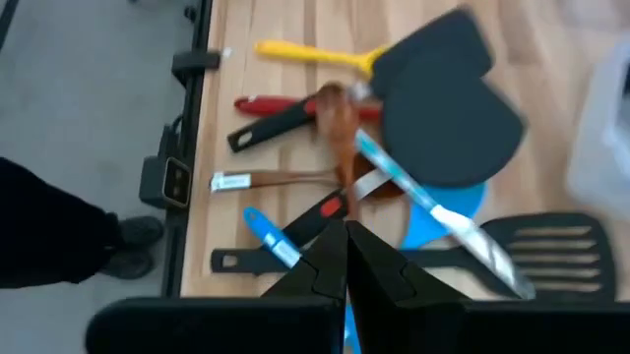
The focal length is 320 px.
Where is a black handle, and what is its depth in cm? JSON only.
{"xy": [279, 123], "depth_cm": 34.3}
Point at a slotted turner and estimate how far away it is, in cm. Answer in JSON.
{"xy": [554, 242], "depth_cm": 29.5}
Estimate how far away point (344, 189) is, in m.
0.313
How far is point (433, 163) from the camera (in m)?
0.302
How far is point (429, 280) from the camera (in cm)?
6.4
